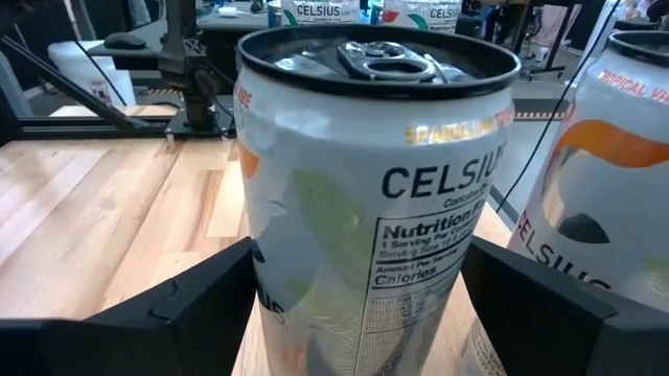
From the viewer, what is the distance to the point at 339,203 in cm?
6.3

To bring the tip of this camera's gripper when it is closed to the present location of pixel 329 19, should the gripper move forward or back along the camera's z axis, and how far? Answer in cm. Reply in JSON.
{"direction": "forward", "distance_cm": 11.4}

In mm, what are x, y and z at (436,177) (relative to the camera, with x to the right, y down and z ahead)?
(19, -2, 61)

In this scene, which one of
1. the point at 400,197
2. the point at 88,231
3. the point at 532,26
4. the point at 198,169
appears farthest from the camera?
the point at 532,26

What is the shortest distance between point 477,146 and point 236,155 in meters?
0.621

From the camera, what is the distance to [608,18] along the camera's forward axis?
10.979 ft

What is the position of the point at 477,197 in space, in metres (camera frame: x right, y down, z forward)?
(0.030, 0.002, 0.070)

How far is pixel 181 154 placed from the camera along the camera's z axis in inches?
25.17

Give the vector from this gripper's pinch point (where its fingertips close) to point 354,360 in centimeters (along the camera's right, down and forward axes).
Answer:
(-0.4, 2.6, -2.2)

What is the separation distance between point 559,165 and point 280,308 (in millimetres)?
85

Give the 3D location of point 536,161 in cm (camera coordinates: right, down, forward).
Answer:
(146.2, -20.7, 238.1)

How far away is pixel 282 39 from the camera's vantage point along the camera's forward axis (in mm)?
84

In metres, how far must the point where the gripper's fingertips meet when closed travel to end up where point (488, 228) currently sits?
0.432

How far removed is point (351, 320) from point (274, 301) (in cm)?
2.1

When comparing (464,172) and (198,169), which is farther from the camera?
(198,169)

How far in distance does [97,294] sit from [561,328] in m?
0.442

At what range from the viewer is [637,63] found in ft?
0.245

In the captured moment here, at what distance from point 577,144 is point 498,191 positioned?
214.9 cm

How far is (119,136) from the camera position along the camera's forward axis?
26.75 inches

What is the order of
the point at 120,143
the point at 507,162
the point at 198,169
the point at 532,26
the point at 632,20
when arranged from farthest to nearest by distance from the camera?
1. the point at 532,26
2. the point at 632,20
3. the point at 507,162
4. the point at 120,143
5. the point at 198,169

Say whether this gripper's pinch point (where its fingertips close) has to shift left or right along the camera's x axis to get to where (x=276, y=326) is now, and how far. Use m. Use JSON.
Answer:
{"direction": "left", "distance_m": 0.025}

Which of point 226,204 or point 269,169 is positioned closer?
point 269,169

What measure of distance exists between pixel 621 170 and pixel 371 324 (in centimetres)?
6.8

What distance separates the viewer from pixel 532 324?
7.4 cm

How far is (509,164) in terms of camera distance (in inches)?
90.22

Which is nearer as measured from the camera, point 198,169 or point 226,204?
point 226,204

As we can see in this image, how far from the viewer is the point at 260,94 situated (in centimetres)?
6.2
